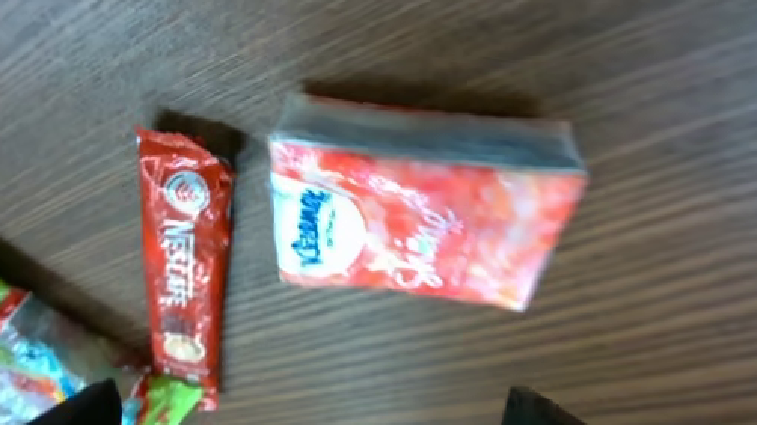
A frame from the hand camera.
What size is the packet at column 424, row 198 along its longest edge?
1) 1.4 inches
2) 2.9 inches
Answer: 2) 2.9 inches
Which of the packet at column 424, row 198 and the red stick pack at column 186, row 177 is at the greater distance from the camera?
1) the packet
2) the red stick pack
Answer: 2) the red stick pack
